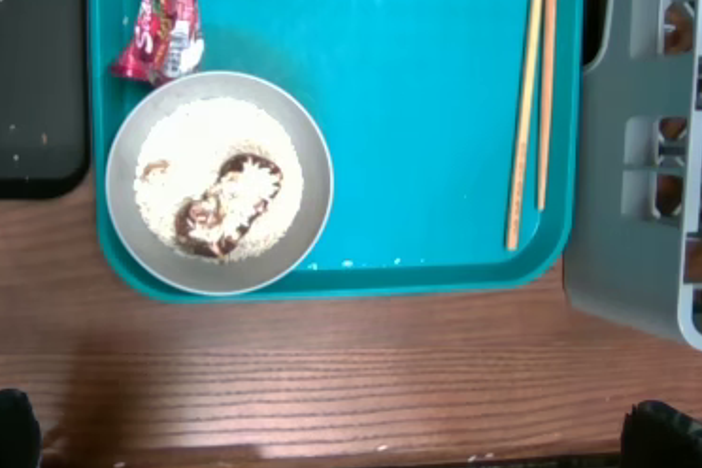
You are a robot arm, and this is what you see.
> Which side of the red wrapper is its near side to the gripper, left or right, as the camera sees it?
right
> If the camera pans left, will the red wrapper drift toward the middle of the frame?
yes
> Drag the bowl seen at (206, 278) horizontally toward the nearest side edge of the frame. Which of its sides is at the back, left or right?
right
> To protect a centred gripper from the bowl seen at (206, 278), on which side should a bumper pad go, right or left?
left
